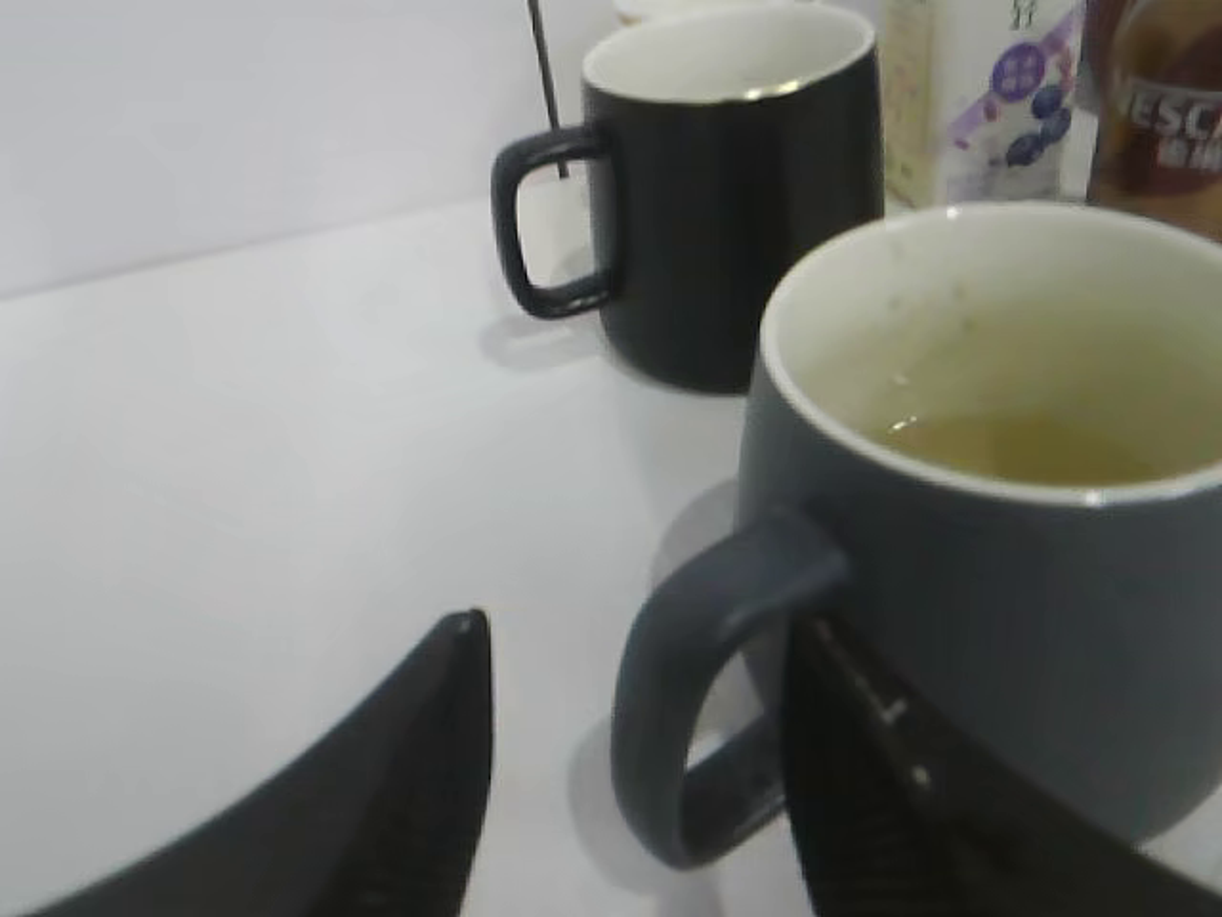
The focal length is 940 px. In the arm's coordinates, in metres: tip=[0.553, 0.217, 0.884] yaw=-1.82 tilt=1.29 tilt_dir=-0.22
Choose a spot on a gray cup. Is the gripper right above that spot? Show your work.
Gray cup: pixel (1051, 612)
Going straight down, the gripper lands at: (643, 778)
Offset right in the picture ≈ 0.055 m
Offset up in the picture ≈ 0.009 m
Picture right, in the arm's axes = (cos(yaw), sin(yaw)) = (cos(-1.82), sin(-1.82)) = (-0.247, -0.969)
Picture up, in the arm's axes = (-sin(yaw), cos(yaw)) = (0.969, -0.247)
Move = offset right × picture right + offset up × picture up = 0.055 × (-0.247, -0.969) + 0.009 × (0.969, -0.247) = (-0.005, -0.056) m
Target = tip + move = (0.553, 0.217) + (-0.005, -0.056) = (0.548, 0.161) m
Length of the move = √((-0.005)² + (-0.056)²) = 0.056 m
Lined up (within 0.02 m)? 0.056 ≥ 0.02, so no
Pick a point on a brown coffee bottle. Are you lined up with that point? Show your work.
Brown coffee bottle: pixel (1159, 123)
Going straight down, the gripper lands at: (643, 778)
Offset right in the picture ≈ 0.144 m
Offset up in the picture ≈ 0.181 m
Picture right, in the arm's axes = (cos(yaw), sin(yaw)) = (cos(-1.82), sin(-1.82)) = (-0.247, -0.969)
Picture up, in the arm's axes = (-sin(yaw), cos(yaw)) = (0.969, -0.247)
Move = offset right × picture right + offset up × picture up = 0.144 × (-0.247, -0.969) + 0.181 × (0.969, -0.247) = (0.140, -0.184) m
Target = tip + move = (0.553, 0.217) + (0.140, -0.184) = (0.693, 0.033) m
Length of the move = √(0.140² + (-0.184)²) = 0.231 m
Lined up (within 0.02 m)? 0.231 ≥ 0.02, so no
